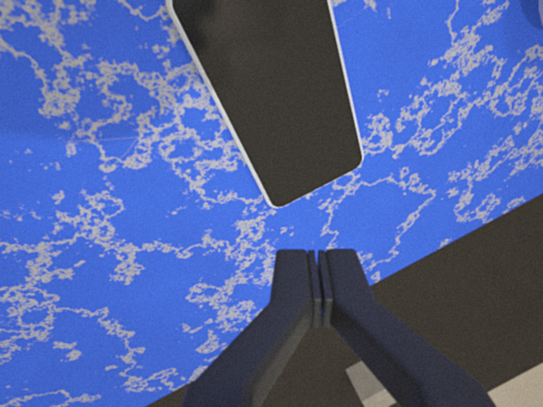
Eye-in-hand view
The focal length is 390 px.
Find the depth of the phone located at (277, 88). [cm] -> ~19.9 cm
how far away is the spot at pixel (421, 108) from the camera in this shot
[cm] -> ~25.2 cm
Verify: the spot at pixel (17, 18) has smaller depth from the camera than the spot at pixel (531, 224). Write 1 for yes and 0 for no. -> 1
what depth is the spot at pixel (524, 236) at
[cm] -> ~204.1 cm
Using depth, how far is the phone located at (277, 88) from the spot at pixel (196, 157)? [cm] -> ~5.8 cm
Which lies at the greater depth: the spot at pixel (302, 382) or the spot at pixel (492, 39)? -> The spot at pixel (302, 382)
